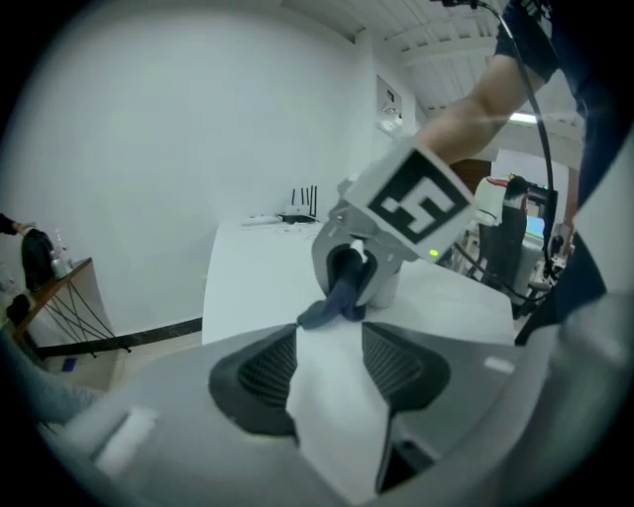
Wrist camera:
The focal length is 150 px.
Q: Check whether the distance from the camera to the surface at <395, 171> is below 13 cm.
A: yes
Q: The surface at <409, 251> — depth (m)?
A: 0.139 m
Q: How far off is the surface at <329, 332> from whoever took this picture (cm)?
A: 19.3 cm
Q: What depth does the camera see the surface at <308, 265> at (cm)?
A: 38.3 cm
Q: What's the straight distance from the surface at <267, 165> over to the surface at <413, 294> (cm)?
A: 104.7 cm
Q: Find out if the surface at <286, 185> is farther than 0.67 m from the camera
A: yes
